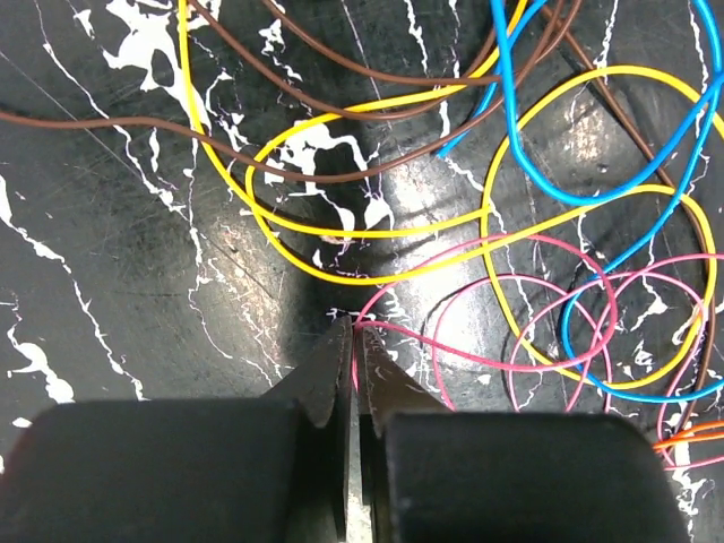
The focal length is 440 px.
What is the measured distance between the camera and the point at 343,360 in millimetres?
105

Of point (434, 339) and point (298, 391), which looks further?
point (434, 339)

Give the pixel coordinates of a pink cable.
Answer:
[385,326]

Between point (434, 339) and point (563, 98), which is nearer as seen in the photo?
point (563, 98)

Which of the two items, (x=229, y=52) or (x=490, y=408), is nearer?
(x=229, y=52)

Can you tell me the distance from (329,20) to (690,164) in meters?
0.12

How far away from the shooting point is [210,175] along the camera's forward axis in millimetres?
134

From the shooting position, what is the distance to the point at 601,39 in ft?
0.42

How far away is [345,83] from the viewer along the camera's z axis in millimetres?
128

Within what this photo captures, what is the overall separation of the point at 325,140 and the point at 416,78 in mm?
32

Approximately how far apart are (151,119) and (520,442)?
133mm

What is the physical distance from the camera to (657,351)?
162mm

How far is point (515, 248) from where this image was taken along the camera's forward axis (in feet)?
0.48

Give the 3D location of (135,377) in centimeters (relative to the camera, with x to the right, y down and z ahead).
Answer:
(-8.1, 3.6, 15.4)

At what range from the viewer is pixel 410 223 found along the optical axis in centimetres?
14.2

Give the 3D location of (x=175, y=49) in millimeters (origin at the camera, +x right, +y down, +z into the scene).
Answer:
(-53, -64, 123)

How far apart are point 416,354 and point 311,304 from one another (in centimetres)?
4.2

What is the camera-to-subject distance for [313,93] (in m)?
0.13
